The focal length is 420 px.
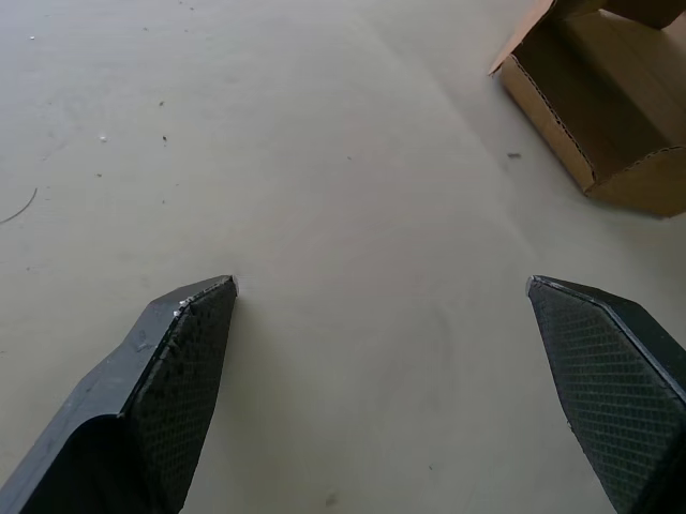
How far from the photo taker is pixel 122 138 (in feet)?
0.37

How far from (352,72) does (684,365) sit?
0.12 metres

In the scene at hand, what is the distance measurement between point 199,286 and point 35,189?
48 mm

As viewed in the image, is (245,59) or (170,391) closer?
(170,391)

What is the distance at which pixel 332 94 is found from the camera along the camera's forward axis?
0.449 ft

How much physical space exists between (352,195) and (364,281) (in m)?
0.03

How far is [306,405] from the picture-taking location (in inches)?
3.74

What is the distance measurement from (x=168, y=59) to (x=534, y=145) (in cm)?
12.9

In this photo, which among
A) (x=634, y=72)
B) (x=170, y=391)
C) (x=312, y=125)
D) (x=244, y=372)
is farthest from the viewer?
(x=634, y=72)

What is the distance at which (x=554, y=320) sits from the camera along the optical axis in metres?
0.09

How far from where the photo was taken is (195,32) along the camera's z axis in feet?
0.43

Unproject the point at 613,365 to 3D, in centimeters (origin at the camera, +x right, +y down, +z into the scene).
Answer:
(4.5, 1.8, 6.9)

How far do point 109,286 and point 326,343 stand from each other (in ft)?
0.17

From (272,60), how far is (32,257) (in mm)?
90

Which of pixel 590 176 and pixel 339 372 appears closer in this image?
pixel 339 372

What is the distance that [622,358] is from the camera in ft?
0.22

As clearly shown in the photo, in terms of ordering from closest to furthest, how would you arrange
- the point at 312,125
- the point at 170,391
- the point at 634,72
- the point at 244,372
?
the point at 170,391 → the point at 244,372 → the point at 312,125 → the point at 634,72

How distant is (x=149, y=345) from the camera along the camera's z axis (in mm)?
66

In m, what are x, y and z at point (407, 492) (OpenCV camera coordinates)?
(0.014, 0.052, 0.093)

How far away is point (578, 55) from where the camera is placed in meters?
0.17

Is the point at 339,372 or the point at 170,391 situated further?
the point at 339,372

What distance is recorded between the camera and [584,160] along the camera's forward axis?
0.15 meters

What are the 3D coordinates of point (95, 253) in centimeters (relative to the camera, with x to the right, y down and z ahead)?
(-5.8, -0.1, 9.8)
